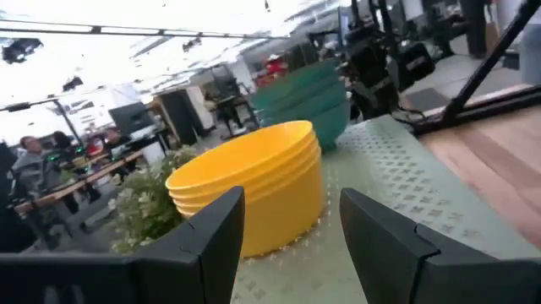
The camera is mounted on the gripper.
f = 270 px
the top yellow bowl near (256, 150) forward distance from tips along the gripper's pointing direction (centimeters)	15.6
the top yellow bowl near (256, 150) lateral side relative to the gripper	left
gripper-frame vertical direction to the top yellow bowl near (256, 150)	down
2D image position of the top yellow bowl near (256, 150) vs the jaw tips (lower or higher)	higher
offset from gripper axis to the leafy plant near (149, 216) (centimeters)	left: 15.7 and down: 12.4
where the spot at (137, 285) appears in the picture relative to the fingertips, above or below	below
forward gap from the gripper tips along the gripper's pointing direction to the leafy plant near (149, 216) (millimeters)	181
